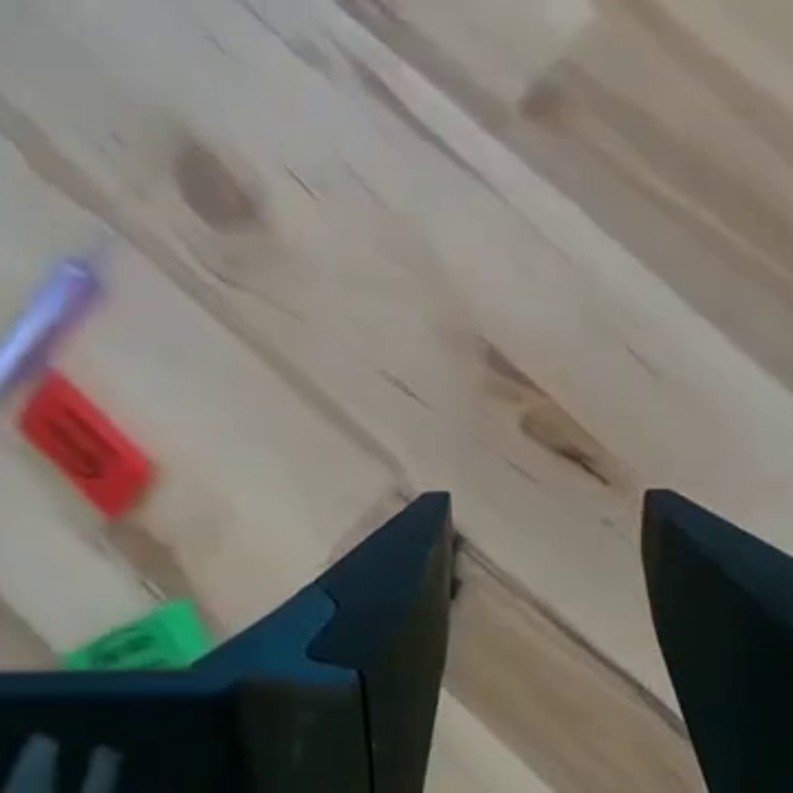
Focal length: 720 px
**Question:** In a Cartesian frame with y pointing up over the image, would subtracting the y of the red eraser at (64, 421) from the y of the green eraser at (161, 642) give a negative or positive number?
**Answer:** negative

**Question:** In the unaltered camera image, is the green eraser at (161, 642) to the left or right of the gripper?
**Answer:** left

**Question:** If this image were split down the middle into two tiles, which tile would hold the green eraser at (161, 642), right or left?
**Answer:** left

